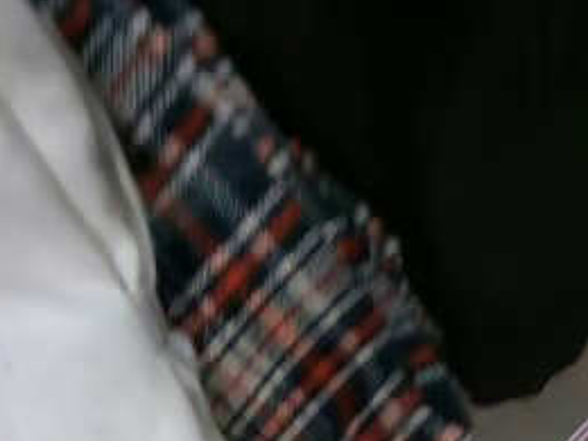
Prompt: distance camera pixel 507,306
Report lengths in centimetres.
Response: 17.2 centimetres

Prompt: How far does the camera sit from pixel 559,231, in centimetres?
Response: 17.1 centimetres

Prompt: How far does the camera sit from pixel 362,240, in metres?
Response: 0.197 metres

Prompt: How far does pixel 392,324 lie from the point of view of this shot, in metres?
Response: 0.190 metres

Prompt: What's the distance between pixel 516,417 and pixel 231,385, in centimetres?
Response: 11.9 centimetres

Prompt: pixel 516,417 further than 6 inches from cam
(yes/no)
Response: Yes

